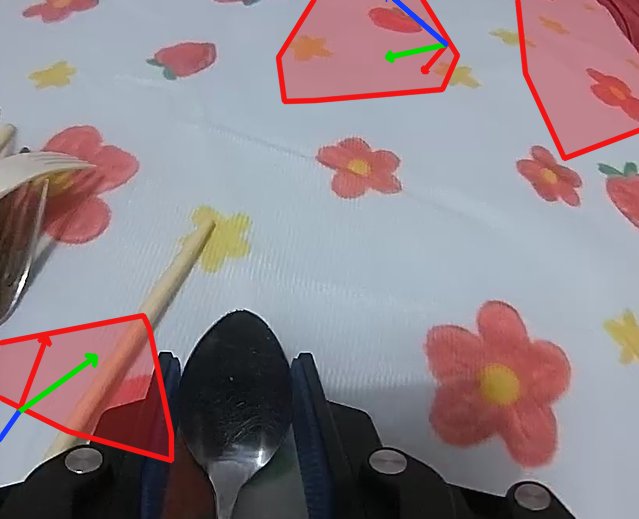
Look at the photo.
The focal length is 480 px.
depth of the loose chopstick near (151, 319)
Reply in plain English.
Close to 14.4cm.

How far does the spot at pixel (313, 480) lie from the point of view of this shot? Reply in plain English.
It's about 8.4cm away.

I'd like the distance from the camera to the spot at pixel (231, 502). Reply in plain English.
It's about 10.5cm away.

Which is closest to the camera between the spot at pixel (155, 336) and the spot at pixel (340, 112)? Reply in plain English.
The spot at pixel (155, 336) is nearer.

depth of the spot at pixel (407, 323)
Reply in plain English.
Estimated at 15.5cm.

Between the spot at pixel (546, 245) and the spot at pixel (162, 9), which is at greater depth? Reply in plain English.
The spot at pixel (162, 9) is further.

